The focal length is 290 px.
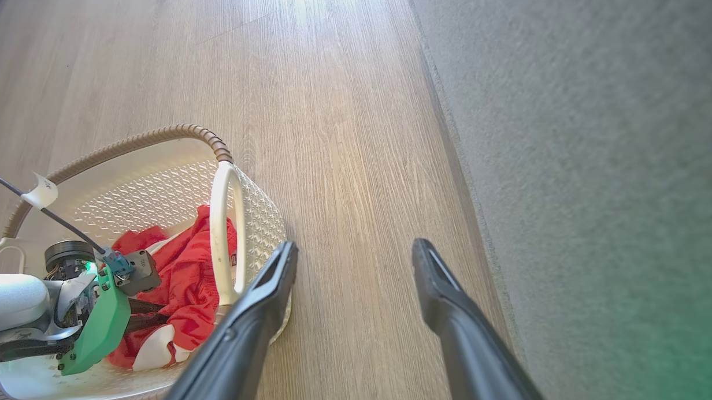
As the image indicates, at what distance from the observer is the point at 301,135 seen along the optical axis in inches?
16.56

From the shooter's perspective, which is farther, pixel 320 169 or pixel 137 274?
pixel 320 169

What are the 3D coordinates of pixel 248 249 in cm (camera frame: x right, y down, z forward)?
(-9.2, 4.3, 24.2)

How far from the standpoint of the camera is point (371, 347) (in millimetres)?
305

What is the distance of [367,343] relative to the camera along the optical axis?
0.307 metres

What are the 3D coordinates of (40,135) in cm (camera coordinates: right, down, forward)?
(-70.9, -14.6, 60.2)

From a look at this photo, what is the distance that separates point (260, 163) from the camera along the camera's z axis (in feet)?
1.381

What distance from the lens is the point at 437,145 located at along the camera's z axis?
36.4cm

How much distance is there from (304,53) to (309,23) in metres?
0.067

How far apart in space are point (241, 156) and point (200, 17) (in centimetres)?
37.2

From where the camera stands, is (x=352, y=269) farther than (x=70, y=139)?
No

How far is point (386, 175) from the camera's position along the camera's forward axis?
367mm

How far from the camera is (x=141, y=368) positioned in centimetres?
29.5

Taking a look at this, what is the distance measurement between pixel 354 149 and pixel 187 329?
0.291 metres

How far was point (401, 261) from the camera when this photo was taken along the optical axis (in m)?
0.328

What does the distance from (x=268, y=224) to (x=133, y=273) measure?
126mm

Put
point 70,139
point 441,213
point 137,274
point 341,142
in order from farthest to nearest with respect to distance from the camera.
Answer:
point 70,139 > point 341,142 > point 441,213 > point 137,274

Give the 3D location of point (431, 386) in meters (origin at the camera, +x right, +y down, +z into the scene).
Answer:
(0.075, 0.185, 0.280)

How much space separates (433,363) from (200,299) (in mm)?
266

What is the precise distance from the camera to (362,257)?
1.115 ft

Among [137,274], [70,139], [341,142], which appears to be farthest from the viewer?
[70,139]

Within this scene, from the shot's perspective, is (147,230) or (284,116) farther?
(284,116)

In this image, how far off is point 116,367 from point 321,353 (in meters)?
0.227
